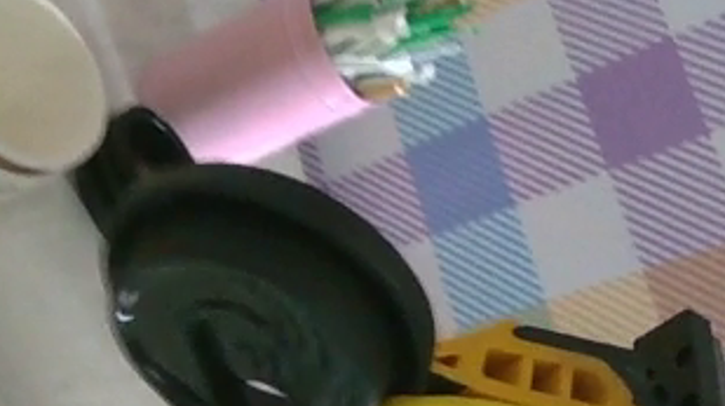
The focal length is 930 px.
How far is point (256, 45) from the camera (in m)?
0.634
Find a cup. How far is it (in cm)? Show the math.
Pixel: (254, 88)
Endpoints: (214, 28), (278, 149)
Size in pixels = √((278 − 214)² + (149 − 28)²) = 137 px
Real size ≈ 9.8 cm
Depth = focal length × real size ÷ size in pixels = 930 × 9.8 ÷ 137 = 66.5 cm
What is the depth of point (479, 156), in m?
0.845
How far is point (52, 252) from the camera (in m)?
0.556
